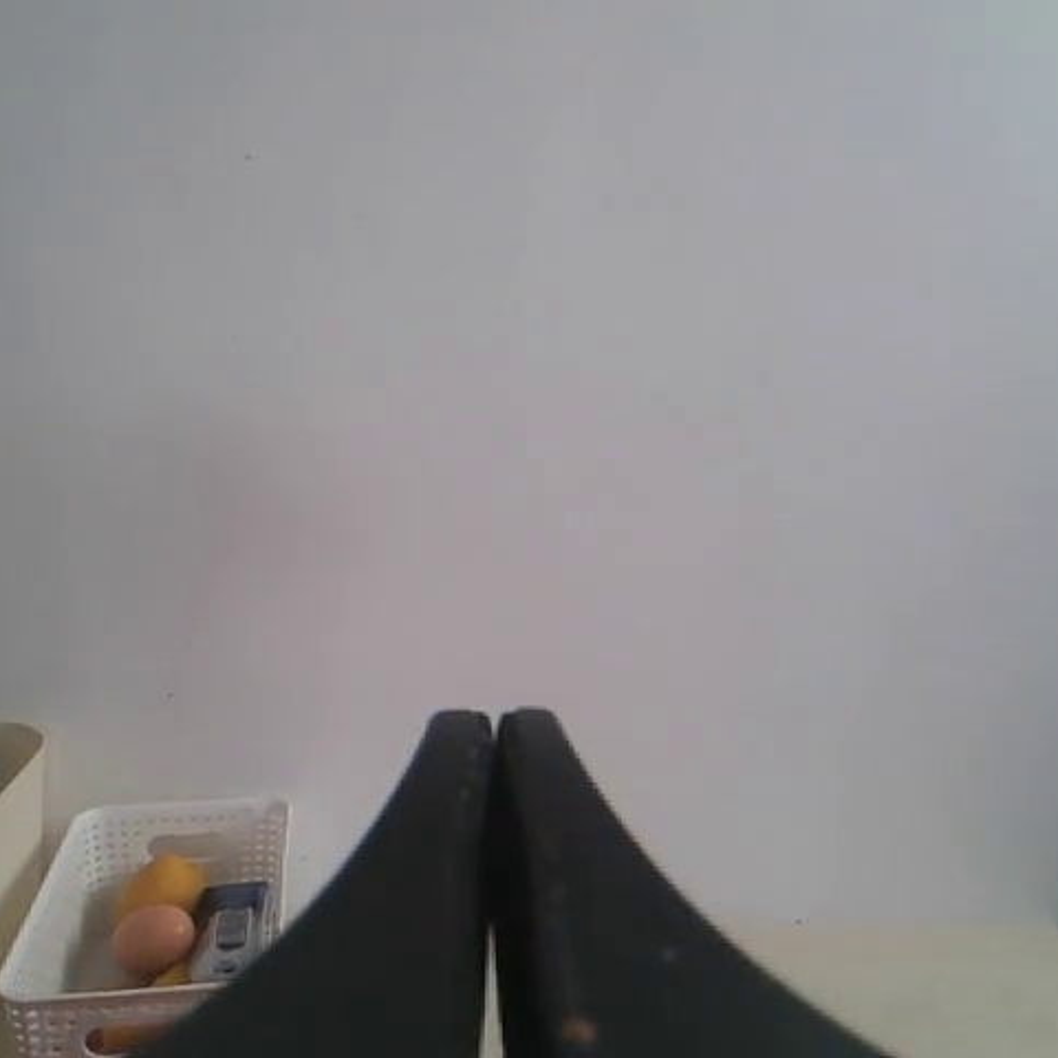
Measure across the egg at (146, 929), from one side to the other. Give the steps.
Actual span: about 4.3 cm
Opposite edges: (134, 910), (170, 965)
Apparent span = sqrt((170 - 134)^2 + (965 - 910)^2) = 66 px
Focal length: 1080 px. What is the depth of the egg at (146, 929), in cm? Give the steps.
Distance from the camera = focal length * actual span / apparent span = 1080 * 4.3 / 66 = 70.4 cm
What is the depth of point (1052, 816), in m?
0.765
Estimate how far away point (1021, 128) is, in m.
0.675
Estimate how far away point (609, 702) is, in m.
0.759
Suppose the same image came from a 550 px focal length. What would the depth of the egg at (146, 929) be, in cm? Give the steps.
Distance from the camera = focal length * actual span / apparent span = 550 * 4.3 / 66 = 35.8 cm
